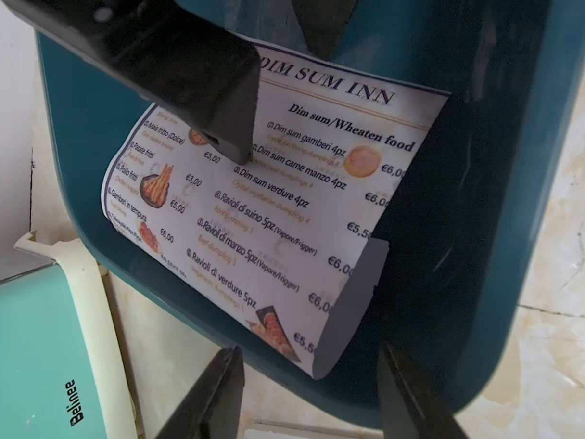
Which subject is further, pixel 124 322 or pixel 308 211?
pixel 124 322

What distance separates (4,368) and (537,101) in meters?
0.410

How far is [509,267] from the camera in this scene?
70 mm

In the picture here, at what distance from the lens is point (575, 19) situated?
0.171 feet

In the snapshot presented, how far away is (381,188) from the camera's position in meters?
0.109

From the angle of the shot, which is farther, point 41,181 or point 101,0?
point 41,181

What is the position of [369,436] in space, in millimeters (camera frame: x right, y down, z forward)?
(48, 124, 211)

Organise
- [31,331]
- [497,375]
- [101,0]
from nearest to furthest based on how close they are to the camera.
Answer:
[101,0] → [497,375] → [31,331]

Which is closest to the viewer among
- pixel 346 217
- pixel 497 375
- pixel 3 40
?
pixel 346 217

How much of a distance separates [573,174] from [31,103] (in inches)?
19.76

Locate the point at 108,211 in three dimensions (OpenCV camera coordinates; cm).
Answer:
(-9.3, -0.5, 16.9)

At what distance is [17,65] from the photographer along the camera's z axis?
1.282 ft

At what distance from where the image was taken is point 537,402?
146mm

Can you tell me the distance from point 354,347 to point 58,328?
326 millimetres

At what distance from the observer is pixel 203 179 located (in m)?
0.139

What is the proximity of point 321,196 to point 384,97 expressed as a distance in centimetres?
4.6

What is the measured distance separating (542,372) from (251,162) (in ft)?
0.495

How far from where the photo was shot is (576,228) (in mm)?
120

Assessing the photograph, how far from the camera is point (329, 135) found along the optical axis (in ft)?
0.405

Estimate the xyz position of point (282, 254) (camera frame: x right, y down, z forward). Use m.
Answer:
(-0.003, 0.011, 0.116)

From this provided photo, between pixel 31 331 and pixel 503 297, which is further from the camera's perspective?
pixel 31 331

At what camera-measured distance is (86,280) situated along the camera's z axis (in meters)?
0.347

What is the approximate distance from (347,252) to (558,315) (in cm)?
9.8
